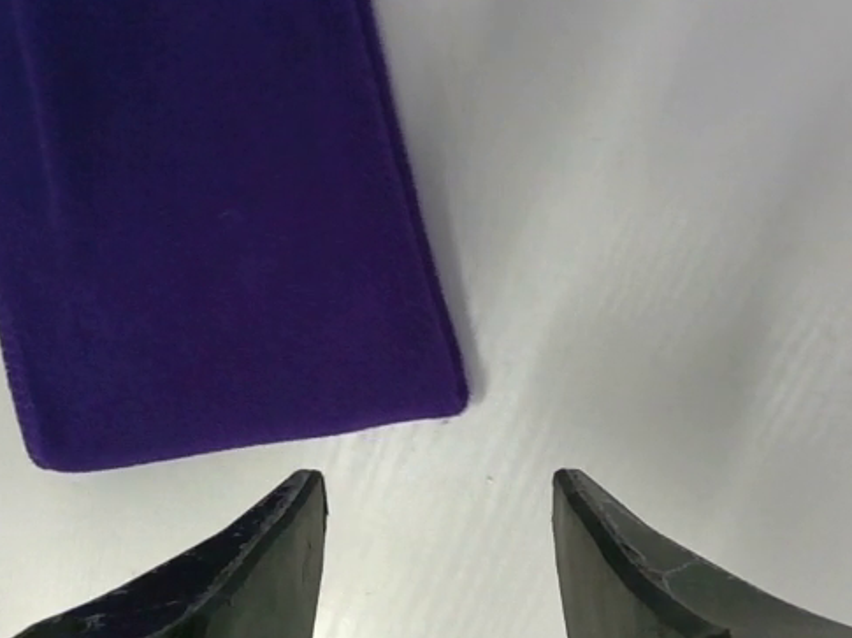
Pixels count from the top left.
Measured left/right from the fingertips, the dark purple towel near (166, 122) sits 3.1 in left.
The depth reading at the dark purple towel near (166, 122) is 8.5 in.
